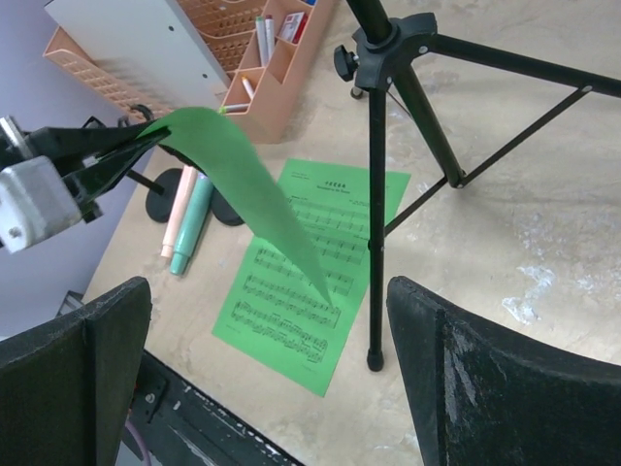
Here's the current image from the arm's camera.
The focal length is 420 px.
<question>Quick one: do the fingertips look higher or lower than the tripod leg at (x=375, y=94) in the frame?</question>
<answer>lower</answer>
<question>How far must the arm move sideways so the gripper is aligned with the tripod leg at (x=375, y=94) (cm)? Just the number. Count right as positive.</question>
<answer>+7.9</answer>
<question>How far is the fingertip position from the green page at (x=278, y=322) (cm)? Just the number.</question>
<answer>43.1</answer>
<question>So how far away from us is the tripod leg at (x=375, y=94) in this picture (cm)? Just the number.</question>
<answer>31.7</answer>
